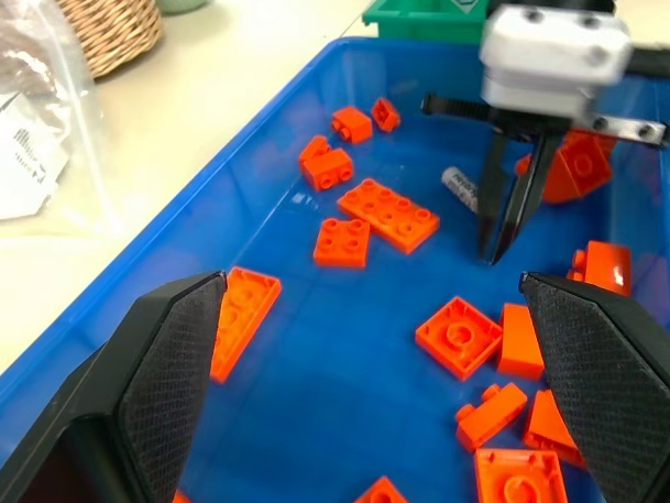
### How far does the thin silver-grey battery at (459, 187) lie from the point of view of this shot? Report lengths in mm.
As far as I can tell, the thin silver-grey battery at (459, 187) is 270 mm from the camera.

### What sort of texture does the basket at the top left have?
A woven wicker texture

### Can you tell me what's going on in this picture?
A gripper is held over a blue bin of scattered orange toy bricks, with another black-and-white gripper-like device reaching in at the upper right.

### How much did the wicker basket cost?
Can't tell from the photo

